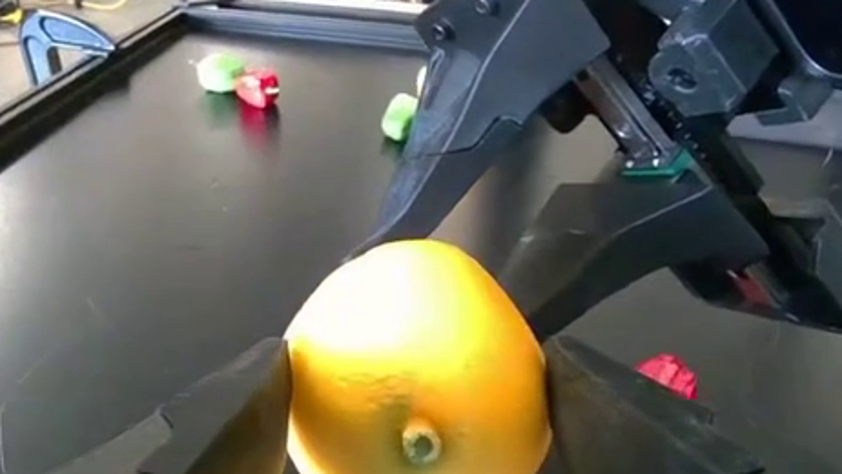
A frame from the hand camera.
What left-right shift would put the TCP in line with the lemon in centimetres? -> left 0.2
